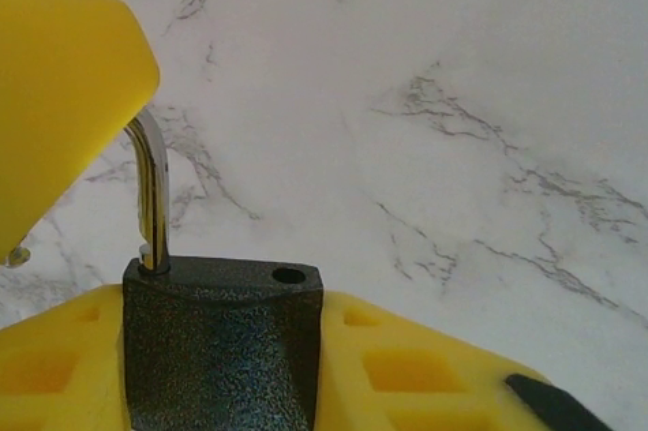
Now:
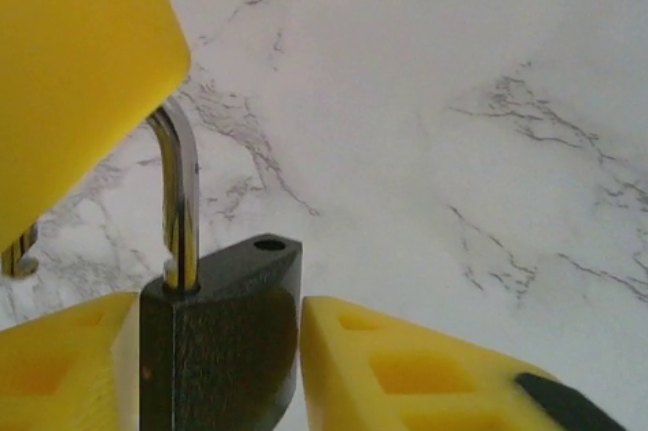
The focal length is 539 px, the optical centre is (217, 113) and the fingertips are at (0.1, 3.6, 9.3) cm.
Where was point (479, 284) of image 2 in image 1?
[408, 274]
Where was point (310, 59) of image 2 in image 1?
[241, 69]
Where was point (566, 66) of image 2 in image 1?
[470, 64]
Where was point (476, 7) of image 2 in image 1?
[387, 13]
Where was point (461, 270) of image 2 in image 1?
[391, 262]
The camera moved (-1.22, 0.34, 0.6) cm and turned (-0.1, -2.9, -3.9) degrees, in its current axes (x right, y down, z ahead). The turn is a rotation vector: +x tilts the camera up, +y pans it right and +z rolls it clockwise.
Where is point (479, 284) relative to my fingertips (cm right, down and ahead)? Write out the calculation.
Match in image 1: (408, 274)
Lens distortion: small
With the camera's turn undone = (408, 274) rotated by (0.1, 2.9, 3.9) degrees = (427, 290)
Parallax in x = 427 - 479 = -52 px
Pixels from centre = 427 - 217 = 210 px
Depth = (focal length × move right - pixels from centre × move ahead) / parallax = (539 × (-1.22) - 210 × 0.6) / (-52) = (-657.58 - 126) / (-52) = -783.58 / (-52) = 15.1 cm
Right of the camera = (x - centre x) × depth / focal length = (479 - 217) × 15.1 / 539 = 7.3 cm
Down from the camera = (y - centre y) × depth / focal length = (284 - 113) × 15.1 / 539 = 4.8 cm
From the fingertips = (right, down, depth) - fingertips = (7.3, 4.8, 15.1) - (0.1, 3.6, 9.3) = (7.2, 1.2, 5.8) cm
Would the fingertips close on that exact spot? no
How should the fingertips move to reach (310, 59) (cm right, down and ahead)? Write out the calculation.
Match in image 1: (241, 69)
Lens distortion: small
With the camera's turn undone = (241, 69) rotated by (0.1, 2.9, 3.9) degrees = (271, 71)
Parallax in x = 271 - 310 = -39 px
Pixels from centre = 271 - 217 = 54 px
Depth = (focal length × move right - pixels from centre × move ahead) / parallax = (539 × (-1.22) - 54 × 0.6) / (-39) = (-657.58 - 32.4) / (-39) = -689.98 / (-39) = 17.7 cm
Right of the camera = (x - centre x) × depth / focal length = (310 - 217) × 17.7 / 539 = 3.1 cm
Down from the camera = (y - centre y) × depth / focal length = (59 - 113) × 17.7 / 539 = -1.8 cm
From the fingertips = (right, down, depth) - fingertips = (3.1, -1.8, 17.7) - (0.1, 3.6, 9.3) = (3.0, -5.4, 8.4) cm
Would the fingertips close on that exact spot? no
